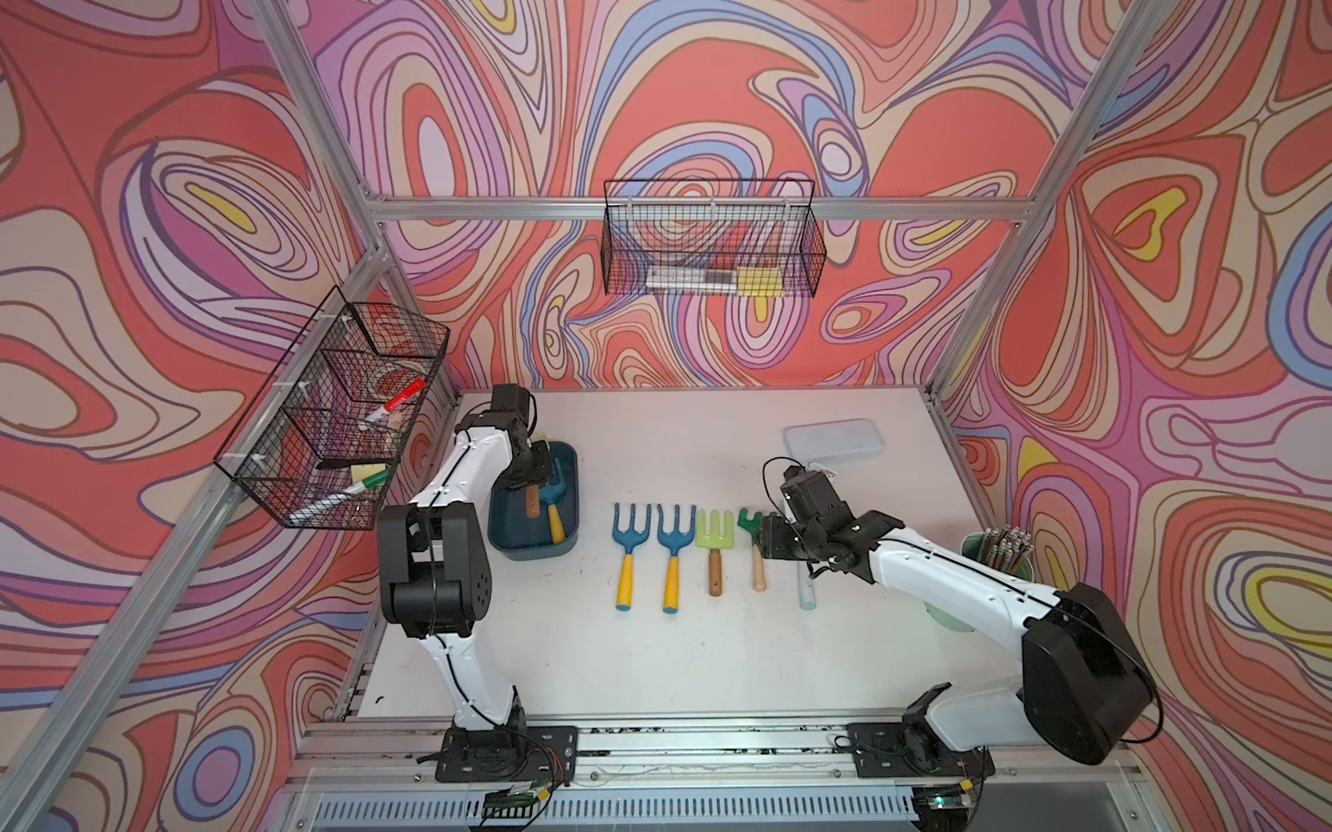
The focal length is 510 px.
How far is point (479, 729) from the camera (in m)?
0.644
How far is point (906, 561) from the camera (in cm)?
56.1
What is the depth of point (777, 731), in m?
0.784
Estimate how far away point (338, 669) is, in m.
0.858
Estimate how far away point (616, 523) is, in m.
1.002
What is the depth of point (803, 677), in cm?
82.7
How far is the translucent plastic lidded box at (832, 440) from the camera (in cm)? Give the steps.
Real size ≈ 22.0 cm
Opposite edges: (783, 446), (881, 434)
Apparent size = sqrt((881 - 783)^2 + (446 - 434)^2) = 99 px
Distance from the camera = focal length * real size / apparent size = 510 * 22.0 / 99 = 113.3 cm
